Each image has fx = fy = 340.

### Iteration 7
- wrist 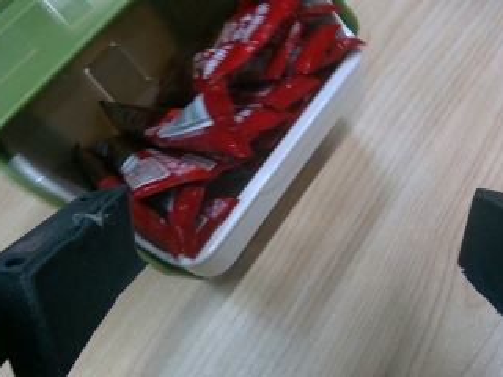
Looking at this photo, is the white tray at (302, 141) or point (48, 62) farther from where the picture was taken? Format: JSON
{"estimate": "white tray at (302, 141)"}
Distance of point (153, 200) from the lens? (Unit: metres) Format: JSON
{"estimate_m": 0.143}
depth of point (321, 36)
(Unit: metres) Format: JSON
{"estimate_m": 0.147}
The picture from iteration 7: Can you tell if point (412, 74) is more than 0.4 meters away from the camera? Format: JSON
{"estimate": false}

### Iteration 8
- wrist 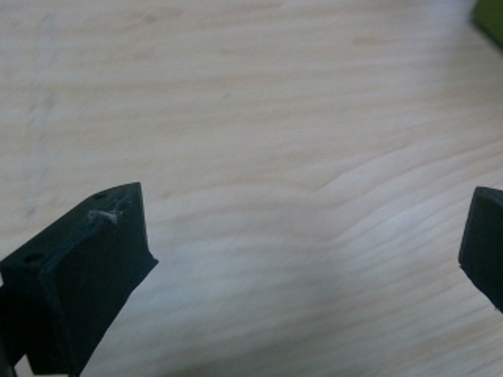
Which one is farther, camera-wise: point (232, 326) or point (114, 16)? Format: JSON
{"estimate": "point (114, 16)"}
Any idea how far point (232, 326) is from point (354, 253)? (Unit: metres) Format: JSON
{"estimate_m": 0.057}
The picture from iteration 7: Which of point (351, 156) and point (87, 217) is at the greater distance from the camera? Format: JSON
{"estimate": "point (351, 156)"}
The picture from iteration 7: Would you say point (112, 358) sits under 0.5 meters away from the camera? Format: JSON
{"estimate": true}
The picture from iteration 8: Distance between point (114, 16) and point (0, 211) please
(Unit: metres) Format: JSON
{"estimate_m": 0.151}
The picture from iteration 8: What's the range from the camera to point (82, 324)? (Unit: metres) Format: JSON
{"estimate_m": 0.071}
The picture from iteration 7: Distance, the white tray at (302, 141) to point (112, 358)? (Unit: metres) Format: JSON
{"estimate_m": 0.164}
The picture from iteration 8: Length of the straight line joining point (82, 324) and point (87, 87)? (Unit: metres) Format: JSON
{"estimate_m": 0.156}
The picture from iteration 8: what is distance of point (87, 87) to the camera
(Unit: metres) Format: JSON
{"estimate_m": 0.191}
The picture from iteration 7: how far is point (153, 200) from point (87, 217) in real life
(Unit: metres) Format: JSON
{"estimate_m": 0.069}
